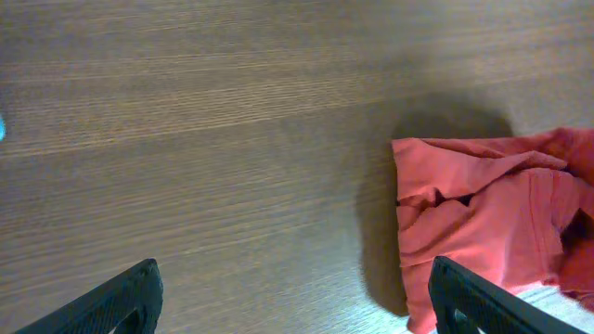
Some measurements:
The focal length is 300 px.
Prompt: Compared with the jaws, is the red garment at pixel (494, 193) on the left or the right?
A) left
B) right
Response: B)

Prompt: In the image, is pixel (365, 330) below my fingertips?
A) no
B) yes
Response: B)

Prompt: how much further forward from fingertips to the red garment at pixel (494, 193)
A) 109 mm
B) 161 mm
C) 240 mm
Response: B)

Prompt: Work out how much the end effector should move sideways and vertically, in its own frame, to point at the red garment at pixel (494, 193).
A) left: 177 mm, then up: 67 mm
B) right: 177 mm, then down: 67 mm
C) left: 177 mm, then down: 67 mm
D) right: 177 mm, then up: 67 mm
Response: B)

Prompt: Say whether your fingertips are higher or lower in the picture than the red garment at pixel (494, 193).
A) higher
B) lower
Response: B)

